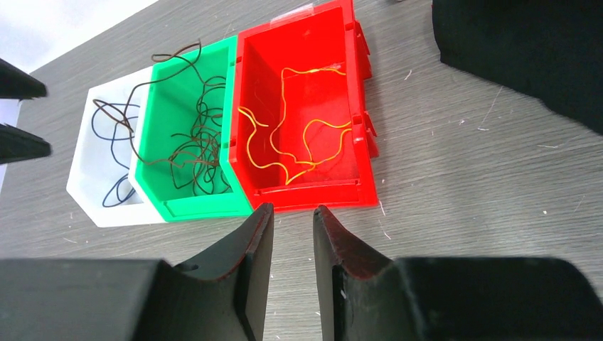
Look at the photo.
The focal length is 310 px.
Q: Which side of the photo is the green bin at (180, 205) not on, right or left?
A: right
Q: Imagine arms parked at each side of the frame. Which arm, left or right, would need to stretch more to reach the green bin at (180, 205)?
A: right
